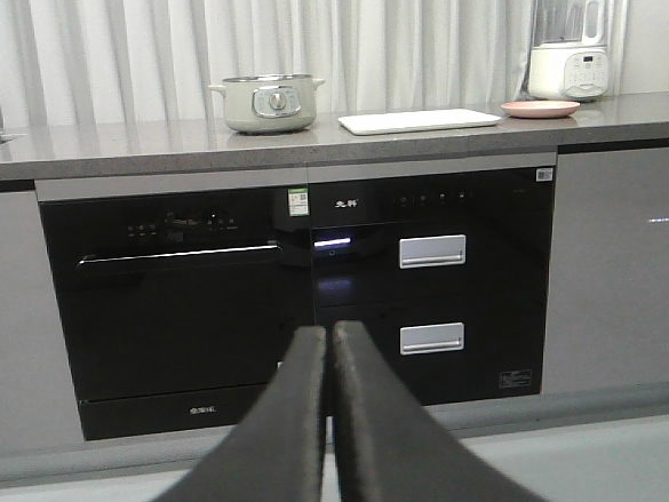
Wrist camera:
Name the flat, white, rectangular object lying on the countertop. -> It looks like a white tray or cutting board.
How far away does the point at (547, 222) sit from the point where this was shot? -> 1.41 m
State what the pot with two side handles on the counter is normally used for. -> It is normally used for cooking food.
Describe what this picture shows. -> A kitchen counter with a pot, a flat white board, a pink dish and a white appliance on top stands above black built-in appliances and grey cabinets, with dark gripper fingers in the foreground.
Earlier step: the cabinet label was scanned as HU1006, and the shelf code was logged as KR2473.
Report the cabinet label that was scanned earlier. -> HU1006
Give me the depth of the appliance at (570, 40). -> 1.75 m
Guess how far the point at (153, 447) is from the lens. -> 1.50 m
